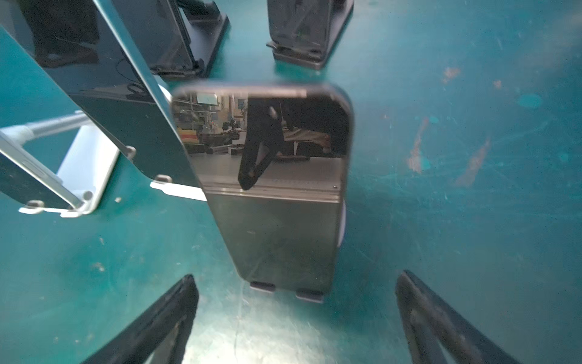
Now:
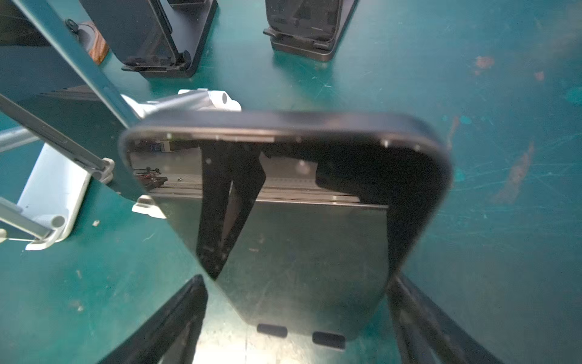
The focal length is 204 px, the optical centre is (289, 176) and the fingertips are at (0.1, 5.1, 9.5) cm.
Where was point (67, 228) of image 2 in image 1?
[94, 203]
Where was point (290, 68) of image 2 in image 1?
[288, 75]
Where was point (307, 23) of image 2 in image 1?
[307, 38]
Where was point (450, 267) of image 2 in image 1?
[414, 238]
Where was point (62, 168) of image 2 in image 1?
[92, 153]
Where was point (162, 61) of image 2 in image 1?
[178, 68]
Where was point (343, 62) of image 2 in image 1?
[333, 70]
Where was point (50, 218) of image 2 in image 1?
[81, 192]
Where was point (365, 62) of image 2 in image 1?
[352, 71]
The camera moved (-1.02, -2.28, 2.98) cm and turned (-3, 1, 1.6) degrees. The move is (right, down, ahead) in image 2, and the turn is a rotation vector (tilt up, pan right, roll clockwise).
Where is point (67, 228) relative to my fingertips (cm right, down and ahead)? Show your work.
Same point in image 1: (94, 203)
Lens distortion: small
Without the rotation = (94, 203) rotated by (3, -1, -1.6) degrees = (89, 198)
Shift in y = 198 − 228 = -30 px
Pixels from centre = 198 − 176 = 22 px
Depth = (focal length × move down − pixels from centre × move ahead) / shift = (204 × (-2.28) − 22 × 2.98) / (-30) = (-465.12 − 65.56) / (-30) = -530.68 / (-30) = 17.7 cm
Right of the camera ≈ -19.3 cm
Down from the camera ≈ 4.3 cm
Offset = (right, down, depth) − fingertips = (-19.3, 4.3, 17.7) − (0.1, 5.1, 9.5) = (-19.4, -0.8, 8.2) cm
Between the fingers? no
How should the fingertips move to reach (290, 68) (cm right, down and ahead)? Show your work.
Same point in image 1: (288, 75)
Lens distortion: small
Without the rotation = (288, 75) rotated by (3, -1, -1.6) degrees = (281, 61)
Shift in x = 281 − 290 = -9 px, too small to triangulate
Depth by eye ≈ 21.2 cm
Right of the camera ≈ 0.1 cm
Down from the camera ≈ -10.5 cm
Offset = (right, down, depth) − fingertips = (0.1, -10.5, 21.2) − (0.1, 5.1, 9.5) = (0.0, -15.6, 11.7) cm
Between the fingers? no
